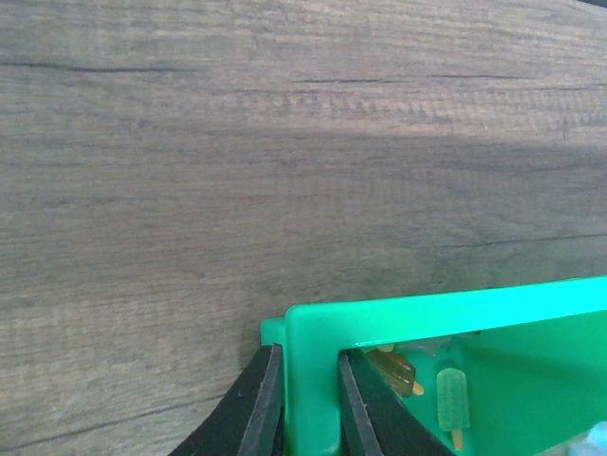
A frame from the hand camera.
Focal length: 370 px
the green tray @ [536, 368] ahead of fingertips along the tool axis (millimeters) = 44
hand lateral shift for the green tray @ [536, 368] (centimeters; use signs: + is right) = 10
